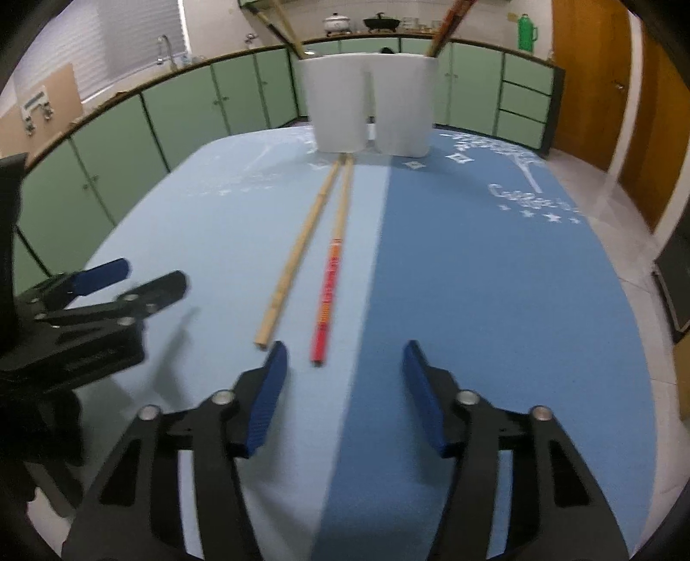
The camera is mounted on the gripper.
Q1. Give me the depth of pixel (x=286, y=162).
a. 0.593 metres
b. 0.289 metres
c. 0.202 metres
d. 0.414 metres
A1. b

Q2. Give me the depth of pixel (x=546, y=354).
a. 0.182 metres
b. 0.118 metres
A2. b

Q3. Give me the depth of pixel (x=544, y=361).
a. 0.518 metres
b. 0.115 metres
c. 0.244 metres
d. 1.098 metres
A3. b

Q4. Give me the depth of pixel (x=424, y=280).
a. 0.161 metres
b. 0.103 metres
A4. a

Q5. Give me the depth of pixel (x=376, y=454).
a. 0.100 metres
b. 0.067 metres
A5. a

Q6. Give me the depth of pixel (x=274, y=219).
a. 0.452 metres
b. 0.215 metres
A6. b

